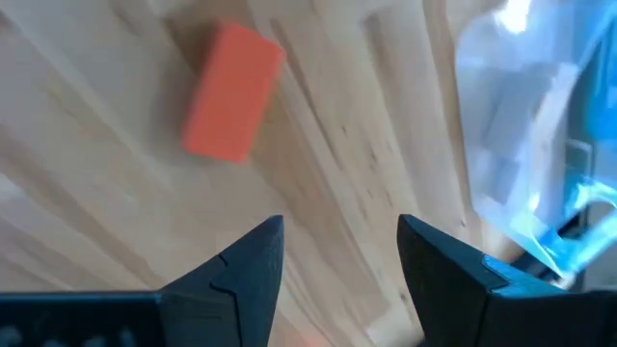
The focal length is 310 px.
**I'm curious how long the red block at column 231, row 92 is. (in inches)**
2.4 in.

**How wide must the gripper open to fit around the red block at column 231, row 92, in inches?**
1.2 in.

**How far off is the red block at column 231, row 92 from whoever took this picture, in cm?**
14.2 cm.

